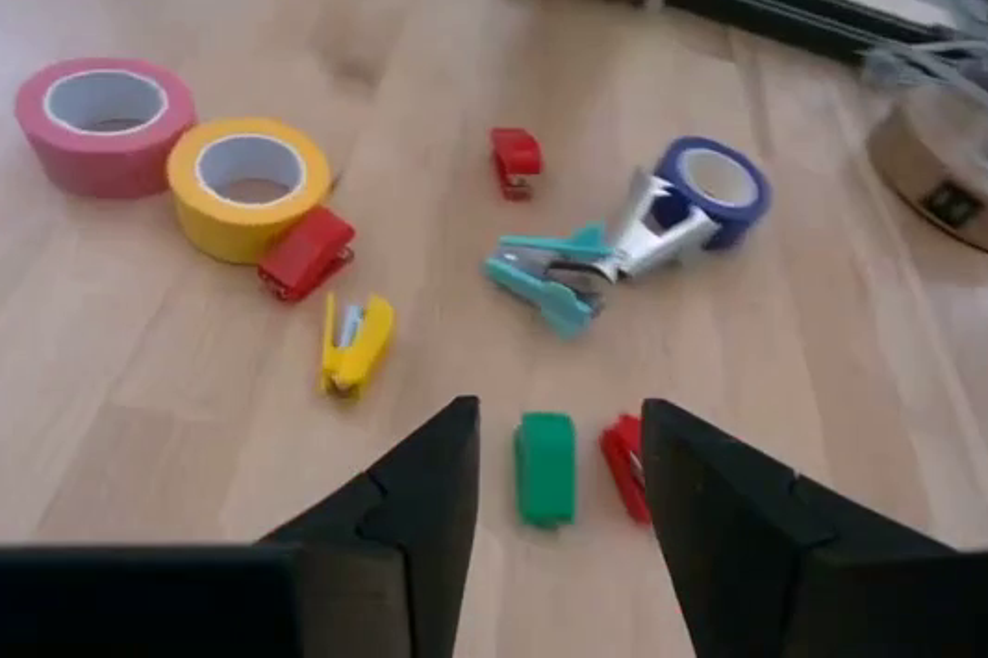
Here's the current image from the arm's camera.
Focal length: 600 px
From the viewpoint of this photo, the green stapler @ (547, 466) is 207 millimetres away.
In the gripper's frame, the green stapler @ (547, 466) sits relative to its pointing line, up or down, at 63 millimetres down.
